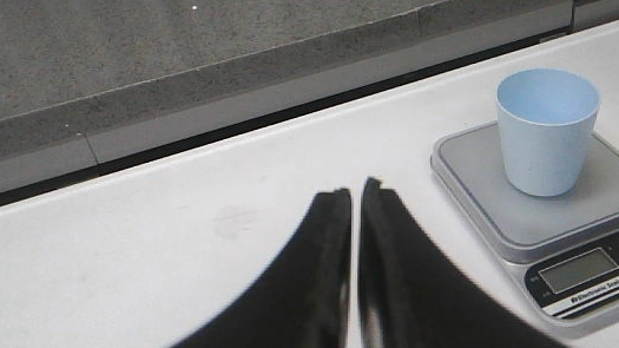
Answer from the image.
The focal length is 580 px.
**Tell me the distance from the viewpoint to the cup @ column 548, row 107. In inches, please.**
18.6

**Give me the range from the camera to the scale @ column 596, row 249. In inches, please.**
17.1

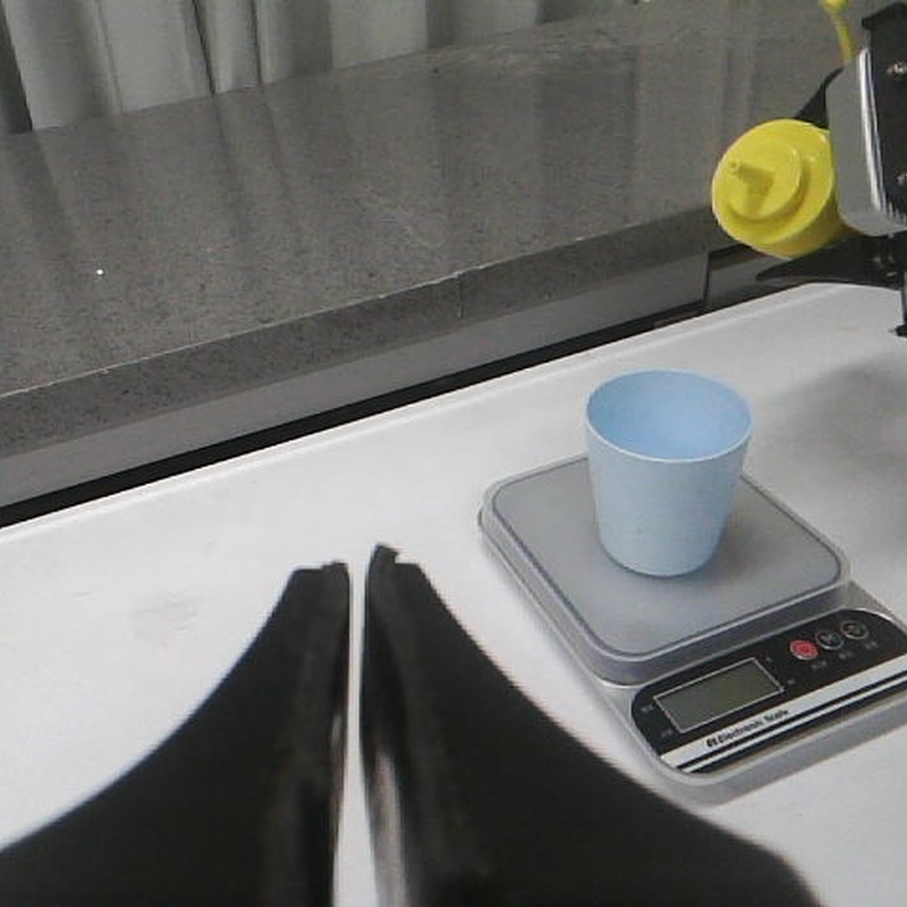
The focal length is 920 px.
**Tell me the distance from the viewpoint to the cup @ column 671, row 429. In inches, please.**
18.5

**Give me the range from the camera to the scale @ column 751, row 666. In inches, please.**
17.0

